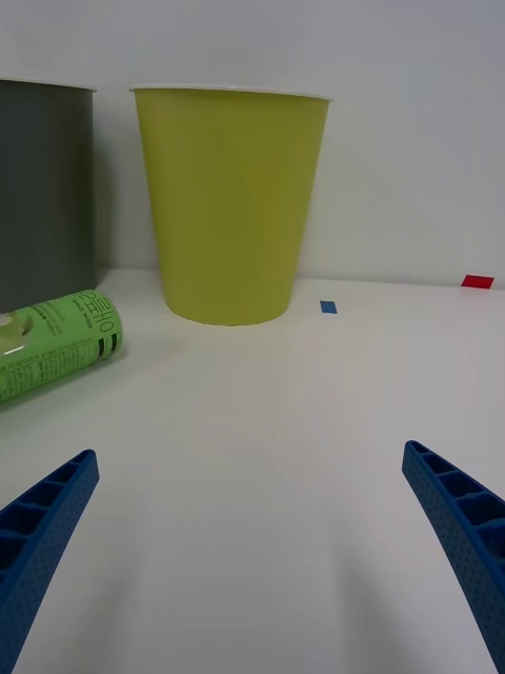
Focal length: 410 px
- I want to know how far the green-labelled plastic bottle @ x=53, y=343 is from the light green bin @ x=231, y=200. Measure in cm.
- 20.4 centimetres
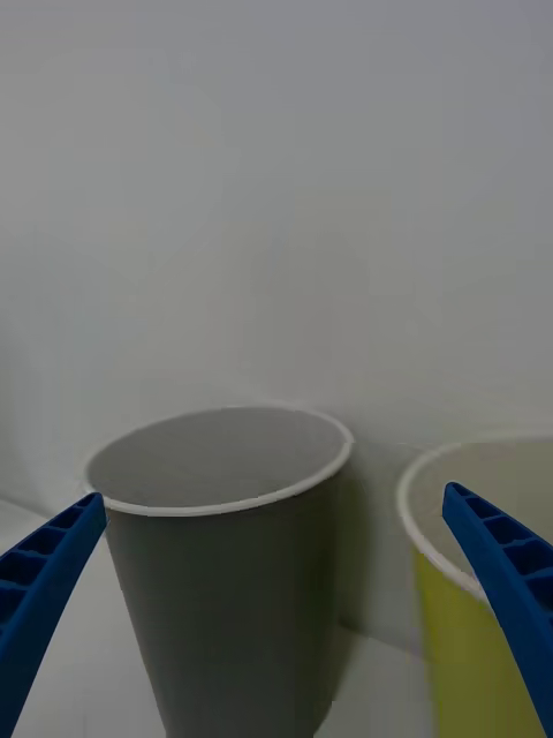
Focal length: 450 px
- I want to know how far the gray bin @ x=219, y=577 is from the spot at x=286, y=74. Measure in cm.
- 37.7 centimetres
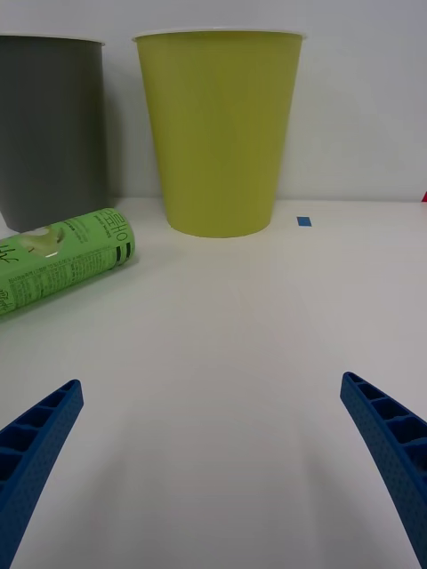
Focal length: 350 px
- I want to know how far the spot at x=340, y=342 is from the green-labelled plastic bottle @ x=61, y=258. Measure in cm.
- 26.0 centimetres
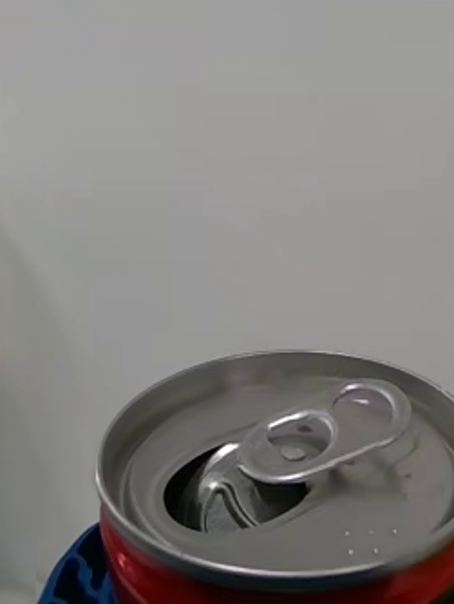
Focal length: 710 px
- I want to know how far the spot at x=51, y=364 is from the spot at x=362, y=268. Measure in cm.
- 39.8 centimetres
